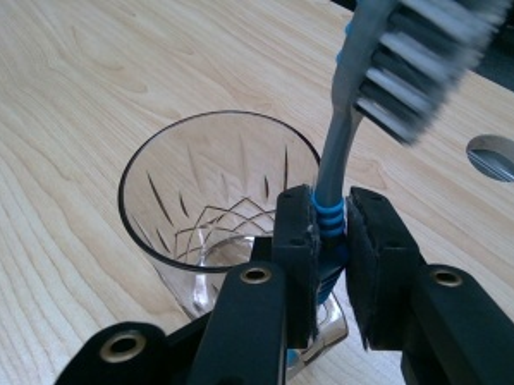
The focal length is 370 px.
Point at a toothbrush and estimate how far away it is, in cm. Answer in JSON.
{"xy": [416, 40], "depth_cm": 7.2}
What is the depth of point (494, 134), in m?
0.305
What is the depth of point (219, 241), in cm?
23.1
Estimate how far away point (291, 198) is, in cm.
10.1
